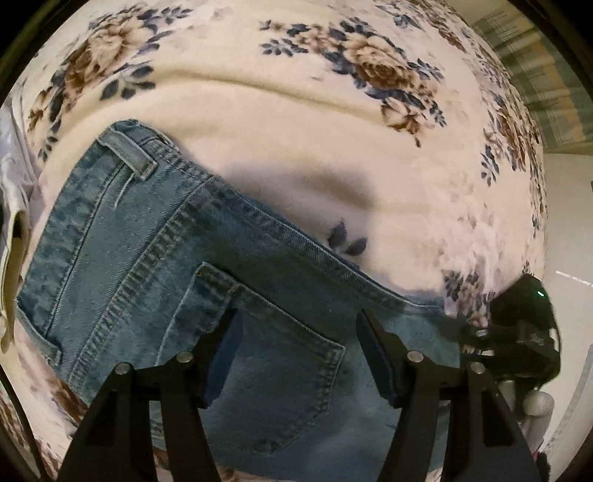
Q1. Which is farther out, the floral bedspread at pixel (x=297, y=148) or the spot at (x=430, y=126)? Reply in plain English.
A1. For the floral bedspread at pixel (x=297, y=148) versus the spot at (x=430, y=126), the deeper object is the spot at (x=430, y=126).

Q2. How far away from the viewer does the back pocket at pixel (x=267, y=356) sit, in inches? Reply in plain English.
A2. Looking through the camera, the back pocket at pixel (x=267, y=356) is about 5.9 in away.

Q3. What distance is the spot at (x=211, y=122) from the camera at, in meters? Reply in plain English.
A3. From the lens, the spot at (x=211, y=122) is about 0.150 m away.

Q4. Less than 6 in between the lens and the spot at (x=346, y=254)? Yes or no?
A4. No.

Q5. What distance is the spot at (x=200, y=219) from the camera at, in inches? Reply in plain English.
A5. The distance from the camera to the spot at (x=200, y=219) is 5.3 in.

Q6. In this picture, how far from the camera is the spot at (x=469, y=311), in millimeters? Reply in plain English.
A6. The spot at (x=469, y=311) appears at a camera distance of 254 mm.

